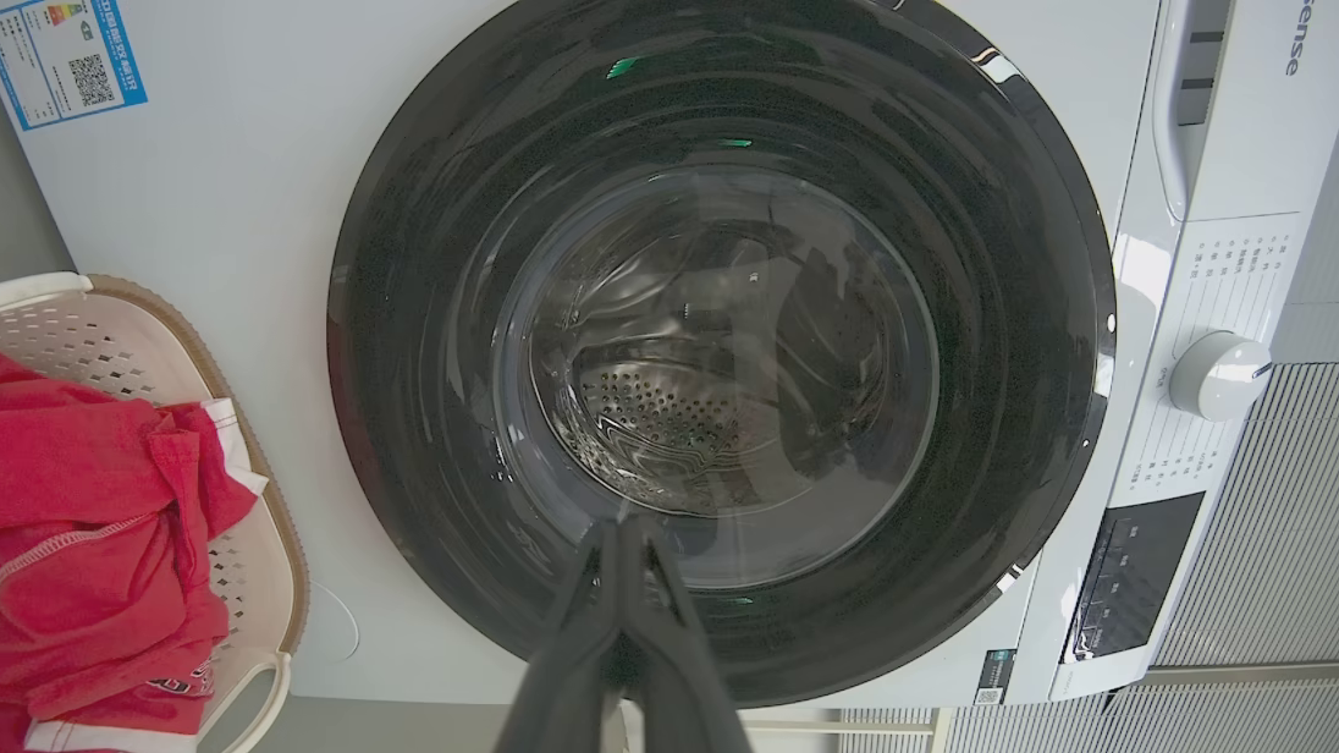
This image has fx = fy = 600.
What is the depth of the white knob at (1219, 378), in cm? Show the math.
Physical span ~ 5.1 cm
Endpoints: (1206, 418), (1234, 334)
Apparent span = sqrt((1234 - 1206)**2 + (418 - 334)**2) = 89 px
Depth = focal length * physical span / apparent span = 600 * 5.1 / 89 = 34.4 cm
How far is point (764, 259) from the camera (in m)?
0.363
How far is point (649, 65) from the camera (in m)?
0.277
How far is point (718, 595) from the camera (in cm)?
42.8
